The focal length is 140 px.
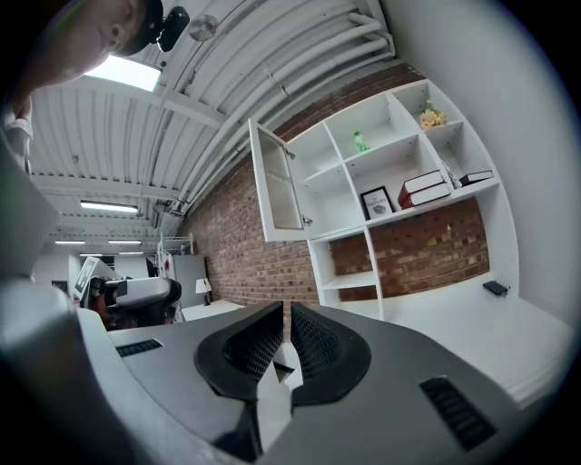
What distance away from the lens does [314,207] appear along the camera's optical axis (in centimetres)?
85.4

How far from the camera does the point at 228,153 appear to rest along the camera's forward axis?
4.913ft

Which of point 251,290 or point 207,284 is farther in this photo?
point 207,284

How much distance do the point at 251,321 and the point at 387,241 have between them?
35.49 inches

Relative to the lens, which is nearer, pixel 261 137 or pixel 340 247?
pixel 261 137

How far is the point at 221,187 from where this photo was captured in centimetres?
190.7

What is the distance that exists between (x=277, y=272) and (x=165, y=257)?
2161 millimetres

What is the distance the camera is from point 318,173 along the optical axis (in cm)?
68.4

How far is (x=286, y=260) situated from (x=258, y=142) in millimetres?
903

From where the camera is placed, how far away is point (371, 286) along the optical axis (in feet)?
2.434

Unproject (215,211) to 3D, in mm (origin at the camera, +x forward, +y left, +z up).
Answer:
(1992, 1140, 341)

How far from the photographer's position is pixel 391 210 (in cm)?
63.2

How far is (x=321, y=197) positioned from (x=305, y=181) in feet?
0.766

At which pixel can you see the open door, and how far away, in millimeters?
(274,186), 586 millimeters

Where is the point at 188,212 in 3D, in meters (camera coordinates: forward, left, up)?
(2.895, 2.431, 0.485)

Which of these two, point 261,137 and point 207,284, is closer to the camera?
point 261,137

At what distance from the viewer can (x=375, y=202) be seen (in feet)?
2.289

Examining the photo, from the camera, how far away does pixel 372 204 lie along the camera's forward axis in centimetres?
70.6
